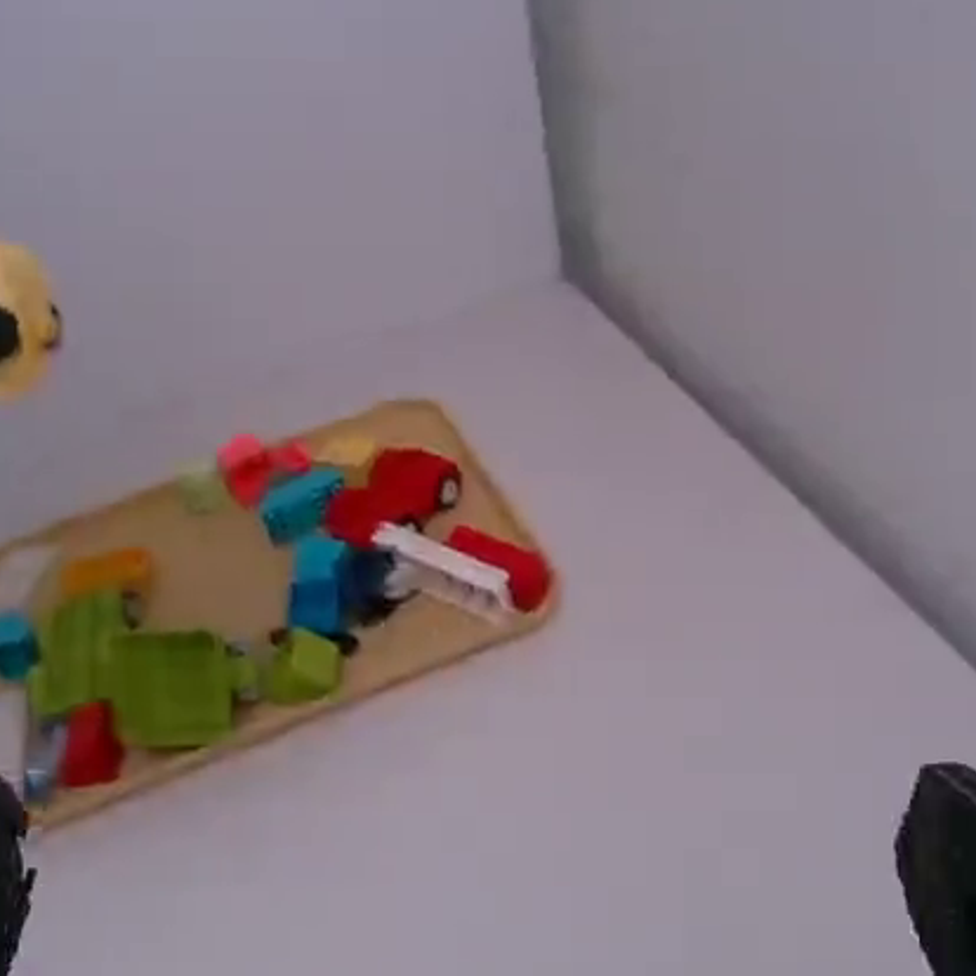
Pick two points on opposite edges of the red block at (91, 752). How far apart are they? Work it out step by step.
True size: about 4.4 cm
Edge pixels: (91, 703), (91, 783)
Size in the image = 783 - 703 = 80 px
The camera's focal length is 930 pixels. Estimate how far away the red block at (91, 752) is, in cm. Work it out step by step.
Distance = focal length * true size / size in the image = 930 * 4.4 / 80 = 51.2 cm
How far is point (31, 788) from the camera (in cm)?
51.0
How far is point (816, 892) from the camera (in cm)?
40.8
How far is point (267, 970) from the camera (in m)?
0.424
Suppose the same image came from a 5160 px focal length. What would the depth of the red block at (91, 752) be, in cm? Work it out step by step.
Distance = focal length * true size / size in the image = 5160 * 4.4 / 80 = 283.8 cm
